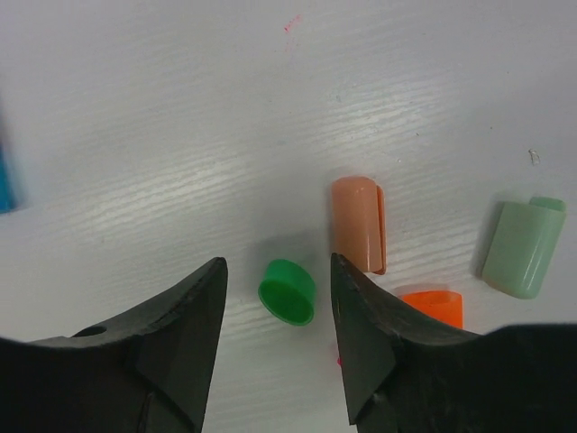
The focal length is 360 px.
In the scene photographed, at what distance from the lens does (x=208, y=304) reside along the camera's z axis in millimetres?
116

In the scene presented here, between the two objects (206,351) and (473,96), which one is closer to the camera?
(206,351)

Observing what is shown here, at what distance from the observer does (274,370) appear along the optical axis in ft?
0.596

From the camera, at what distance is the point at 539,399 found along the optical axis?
3.1 cm

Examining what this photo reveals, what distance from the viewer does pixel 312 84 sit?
0.162 metres

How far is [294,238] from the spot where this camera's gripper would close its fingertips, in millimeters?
26

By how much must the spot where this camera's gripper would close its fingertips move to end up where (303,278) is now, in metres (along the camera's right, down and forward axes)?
(0.011, 0.007, 0.012)

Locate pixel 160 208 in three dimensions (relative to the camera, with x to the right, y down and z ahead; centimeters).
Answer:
(-6.4, -0.5, 17.4)

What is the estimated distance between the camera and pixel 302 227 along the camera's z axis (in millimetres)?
171

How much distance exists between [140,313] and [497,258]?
147 mm

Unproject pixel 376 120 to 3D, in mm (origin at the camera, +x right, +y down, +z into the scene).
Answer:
(40, -45, 163)

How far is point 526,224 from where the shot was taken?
149 mm

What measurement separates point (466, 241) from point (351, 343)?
0.097m

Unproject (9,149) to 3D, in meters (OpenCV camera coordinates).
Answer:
(-0.139, -0.035, 0.174)

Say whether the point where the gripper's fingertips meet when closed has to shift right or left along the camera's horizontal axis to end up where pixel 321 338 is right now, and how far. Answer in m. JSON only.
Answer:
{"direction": "right", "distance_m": 0.021}

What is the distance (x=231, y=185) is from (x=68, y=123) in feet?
0.280

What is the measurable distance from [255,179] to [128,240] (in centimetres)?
7.1

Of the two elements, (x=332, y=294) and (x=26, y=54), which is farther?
(x=26, y=54)

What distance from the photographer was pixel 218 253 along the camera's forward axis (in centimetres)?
17.5

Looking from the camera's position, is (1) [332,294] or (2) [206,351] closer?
(2) [206,351]

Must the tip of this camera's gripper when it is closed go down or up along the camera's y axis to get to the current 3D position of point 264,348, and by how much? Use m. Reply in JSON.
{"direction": "down", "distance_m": 0.047}

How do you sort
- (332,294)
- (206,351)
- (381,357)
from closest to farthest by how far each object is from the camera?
(381,357) → (206,351) → (332,294)

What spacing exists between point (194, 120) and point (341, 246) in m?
0.090

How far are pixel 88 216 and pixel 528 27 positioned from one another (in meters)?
0.222

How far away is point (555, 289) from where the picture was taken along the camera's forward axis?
16.8cm

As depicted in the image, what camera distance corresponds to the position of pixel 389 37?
0.518ft

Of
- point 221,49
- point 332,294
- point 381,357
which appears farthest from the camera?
point 221,49
